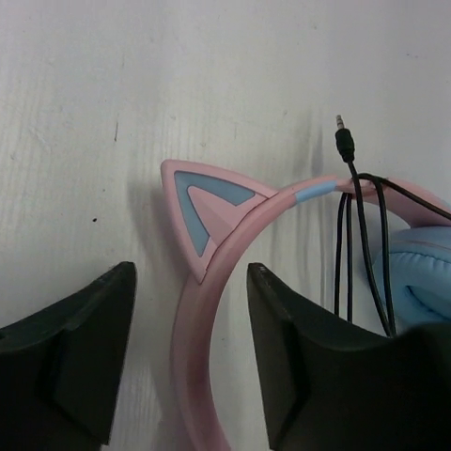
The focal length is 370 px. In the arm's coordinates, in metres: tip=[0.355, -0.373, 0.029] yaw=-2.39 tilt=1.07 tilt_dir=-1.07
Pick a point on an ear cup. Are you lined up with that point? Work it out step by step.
Ear cup: pixel (444, 270)
Spot straight below the gripper: (185, 271)
Gap right in the picture ≈ 0.123 m
Gap up in the picture ≈ 0.000 m
Picture right, in the arm's axes = (cos(yaw), sin(yaw)) = (cos(-2.39), sin(-2.39)) = (-0.731, -0.683)
Picture up, in the arm's axes = (-sin(yaw), cos(yaw)) = (0.683, -0.731)
Move = gap right × picture right + gap up × picture up = 0.123 × (-0.731, -0.683) + 0.000 × (0.683, -0.731) = (-0.090, -0.084) m
New position = tip + move = (0.355, -0.373) + (-0.090, -0.084) = (0.265, -0.457) m
Length of the move = √((-0.090)² + (-0.084)²) = 0.123 m
Lined up (within 0.02 m)? 0.123 ≥ 0.02, so no
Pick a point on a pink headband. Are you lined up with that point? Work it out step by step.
Pink headband: pixel (219, 209)
Spot straight below the gripper: (185, 271)
Gap right in the picture ≈ 0.014 m
Gap up in the picture ≈ 0.027 m
Picture right, in the arm's axes = (cos(yaw), sin(yaw)) = (cos(-2.39), sin(-2.39)) = (-0.731, -0.683)
Picture up, in the arm's axes = (-sin(yaw), cos(yaw)) = (0.683, -0.731)
Move = gap right × picture right + gap up × picture up = 0.014 × (-0.731, -0.683) + 0.027 × (0.683, -0.731) = (0.008, -0.029) m
New position = tip + move = (0.355, -0.373) + (0.008, -0.029) = (0.363, -0.402) m
Length of the move = √(0.008² + (-0.029)²) = 0.030 m
Lined up (within 0.02 m)? 0.030 ≥ 0.02, so no
